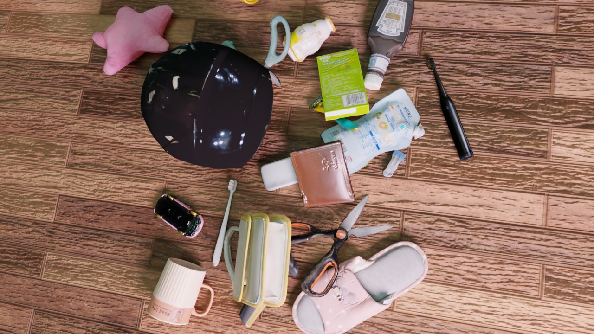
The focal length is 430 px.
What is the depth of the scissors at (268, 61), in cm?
88.7
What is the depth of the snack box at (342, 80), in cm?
84.2
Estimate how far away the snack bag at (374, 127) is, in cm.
83.4
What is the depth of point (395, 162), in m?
0.816
